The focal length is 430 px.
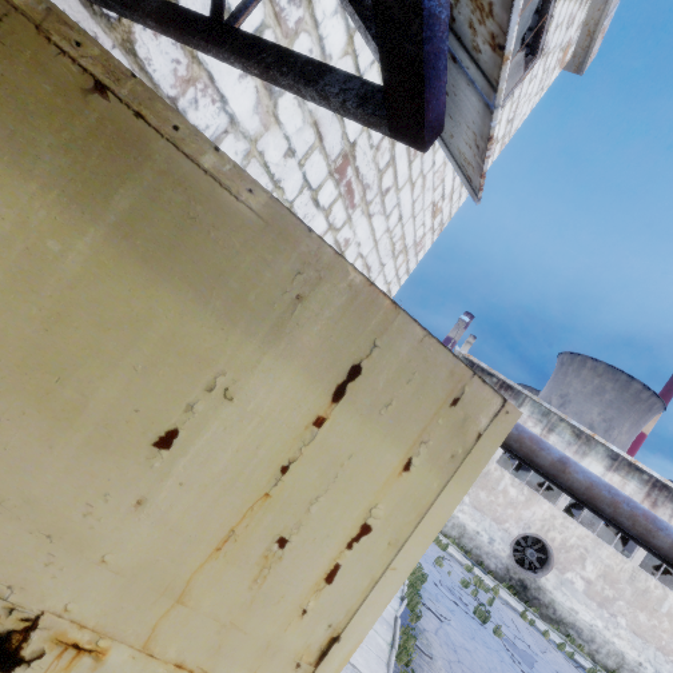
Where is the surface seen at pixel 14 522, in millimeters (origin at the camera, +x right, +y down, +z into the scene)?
(-1171, 673, 1495)

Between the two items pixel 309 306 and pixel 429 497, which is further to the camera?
pixel 429 497

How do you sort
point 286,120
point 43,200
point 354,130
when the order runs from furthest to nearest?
point 354,130 > point 286,120 > point 43,200

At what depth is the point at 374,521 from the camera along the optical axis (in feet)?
6.66

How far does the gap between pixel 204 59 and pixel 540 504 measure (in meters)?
29.2

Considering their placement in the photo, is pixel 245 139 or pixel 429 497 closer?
pixel 429 497

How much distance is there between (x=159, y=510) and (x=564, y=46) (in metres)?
8.86

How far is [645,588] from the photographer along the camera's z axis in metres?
24.4

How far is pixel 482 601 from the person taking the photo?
746 inches

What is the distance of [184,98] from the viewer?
6.74ft

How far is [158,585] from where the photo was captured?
5.66 feet

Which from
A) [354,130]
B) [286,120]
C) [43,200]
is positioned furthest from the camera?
[354,130]

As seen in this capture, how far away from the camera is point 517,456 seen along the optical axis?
1020cm

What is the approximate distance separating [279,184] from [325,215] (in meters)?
0.88

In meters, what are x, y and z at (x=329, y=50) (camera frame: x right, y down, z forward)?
(-0.05, -1.87, 2.70)

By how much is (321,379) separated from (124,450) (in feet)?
2.66

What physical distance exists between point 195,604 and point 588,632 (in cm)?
3008

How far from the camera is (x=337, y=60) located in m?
2.82

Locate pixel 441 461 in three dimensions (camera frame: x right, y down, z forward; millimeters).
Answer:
(487, 584, 2101)

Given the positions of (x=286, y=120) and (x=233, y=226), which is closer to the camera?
(x=233, y=226)

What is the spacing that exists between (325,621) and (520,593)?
28500 mm

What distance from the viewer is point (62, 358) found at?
1453 mm

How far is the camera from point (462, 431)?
2.11 meters
